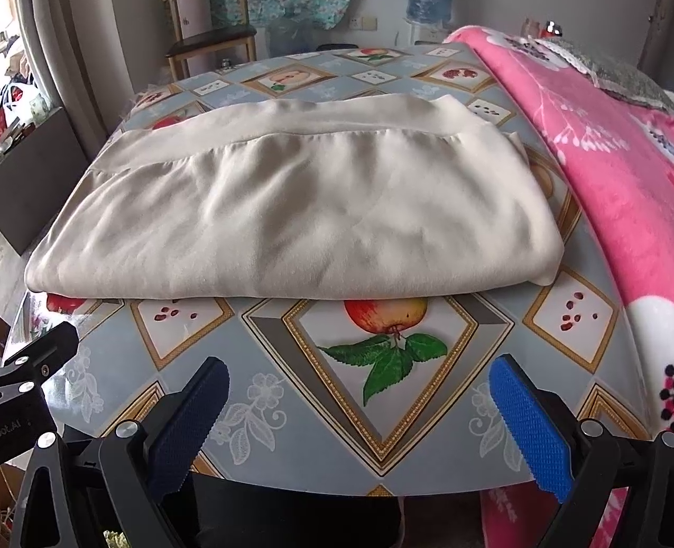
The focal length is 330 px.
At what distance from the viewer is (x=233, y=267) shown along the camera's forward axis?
0.20m

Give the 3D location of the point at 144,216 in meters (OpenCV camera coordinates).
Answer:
(-0.170, -0.049, 0.247)

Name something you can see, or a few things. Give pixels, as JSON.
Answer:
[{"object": "pink flowered blanket", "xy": [668, 252]}]

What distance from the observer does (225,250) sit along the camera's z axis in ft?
0.66

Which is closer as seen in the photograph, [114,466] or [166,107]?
[114,466]

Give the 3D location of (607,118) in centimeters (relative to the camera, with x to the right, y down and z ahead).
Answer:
(46.2, -27.2, 36.8)

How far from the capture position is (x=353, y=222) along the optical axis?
0.22 meters

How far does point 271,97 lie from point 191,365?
398 mm

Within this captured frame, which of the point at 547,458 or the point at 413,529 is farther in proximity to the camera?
the point at 413,529

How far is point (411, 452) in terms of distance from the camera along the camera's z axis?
6.24 inches

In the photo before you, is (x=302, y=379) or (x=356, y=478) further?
(x=302, y=379)

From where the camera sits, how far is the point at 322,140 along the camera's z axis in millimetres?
276

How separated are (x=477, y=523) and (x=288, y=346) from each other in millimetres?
576

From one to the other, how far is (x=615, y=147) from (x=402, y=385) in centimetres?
43.5

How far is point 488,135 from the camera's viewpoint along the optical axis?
0.28 m

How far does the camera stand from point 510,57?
48.3 centimetres

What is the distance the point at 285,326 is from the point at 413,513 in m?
0.52

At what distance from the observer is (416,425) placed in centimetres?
16.7
